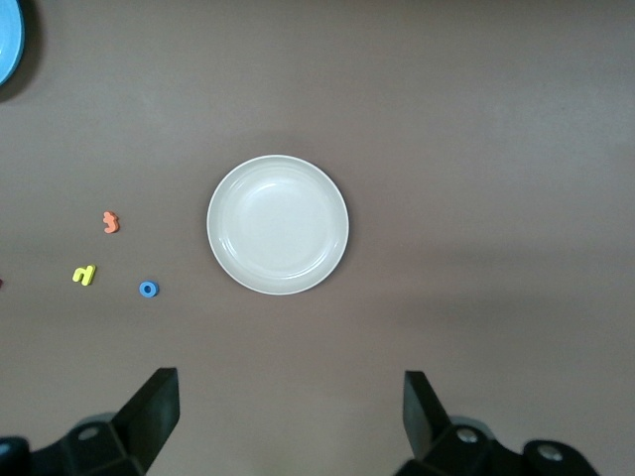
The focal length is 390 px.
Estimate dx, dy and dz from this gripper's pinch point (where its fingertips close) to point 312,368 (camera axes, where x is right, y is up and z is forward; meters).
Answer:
(-0.002, -0.143, 0.439)

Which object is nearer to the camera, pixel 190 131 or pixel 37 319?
pixel 190 131

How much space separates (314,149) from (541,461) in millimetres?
486

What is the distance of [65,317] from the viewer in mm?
595

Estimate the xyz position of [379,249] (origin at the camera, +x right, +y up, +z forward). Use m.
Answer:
(0.087, -0.014, 0.565)

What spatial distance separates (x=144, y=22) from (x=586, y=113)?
0.617 meters

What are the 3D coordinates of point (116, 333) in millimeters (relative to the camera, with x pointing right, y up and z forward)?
(-320, -148, 599)

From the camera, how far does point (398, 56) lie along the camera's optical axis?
515 millimetres

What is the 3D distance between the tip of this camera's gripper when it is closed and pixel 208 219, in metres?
0.406

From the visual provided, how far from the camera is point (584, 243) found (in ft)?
1.830

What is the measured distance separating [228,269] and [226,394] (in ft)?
0.710

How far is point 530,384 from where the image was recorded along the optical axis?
59.9cm

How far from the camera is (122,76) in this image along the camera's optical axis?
52.6cm

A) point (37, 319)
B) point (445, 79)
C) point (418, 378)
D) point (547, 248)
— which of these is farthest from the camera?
point (37, 319)

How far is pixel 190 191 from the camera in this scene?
0.554 meters

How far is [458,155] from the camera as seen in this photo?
538 mm

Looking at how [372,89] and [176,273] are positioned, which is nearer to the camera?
[372,89]

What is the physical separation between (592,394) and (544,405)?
76mm

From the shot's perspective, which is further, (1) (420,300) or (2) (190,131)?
(1) (420,300)

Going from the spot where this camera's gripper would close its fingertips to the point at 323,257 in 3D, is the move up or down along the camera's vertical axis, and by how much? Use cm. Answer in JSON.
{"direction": "up", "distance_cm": 3.4}

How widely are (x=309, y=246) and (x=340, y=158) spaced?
0.134m

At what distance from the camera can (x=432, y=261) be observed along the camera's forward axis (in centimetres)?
56.6

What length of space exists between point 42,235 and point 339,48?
1.683 ft

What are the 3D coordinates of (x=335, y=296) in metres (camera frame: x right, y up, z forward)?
(0.024, -0.085, 0.579)

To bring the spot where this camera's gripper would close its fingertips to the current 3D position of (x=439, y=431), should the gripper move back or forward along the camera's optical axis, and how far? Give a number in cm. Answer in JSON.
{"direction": "back", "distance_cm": 5.2}

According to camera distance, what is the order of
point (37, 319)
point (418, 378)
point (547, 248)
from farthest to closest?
point (37, 319)
point (547, 248)
point (418, 378)

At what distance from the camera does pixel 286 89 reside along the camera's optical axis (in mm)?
525
